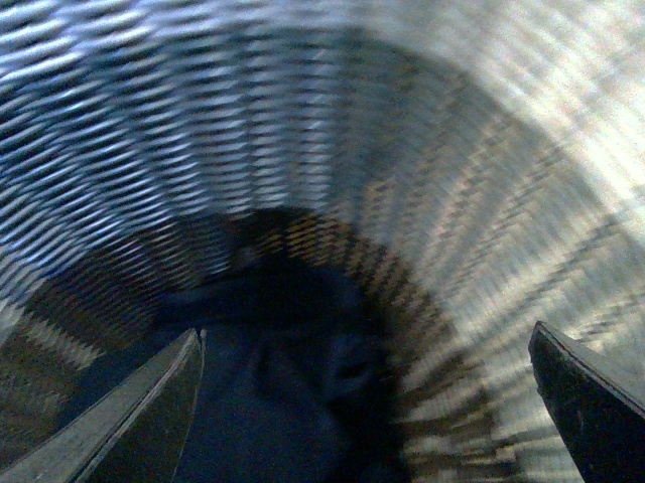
how much further back is the woven basket seen at (302, 130) compared to the point at (519, 23)
(in cm) Digits only.
Answer: 7.5
What's the depth to the point at (350, 363) in cm? Digits only.
Answer: 33.2
In terms of distance from the camera, by what margin does the point at (377, 232) exceed the point at (293, 77) in cm? Digits only.
Answer: 9.7
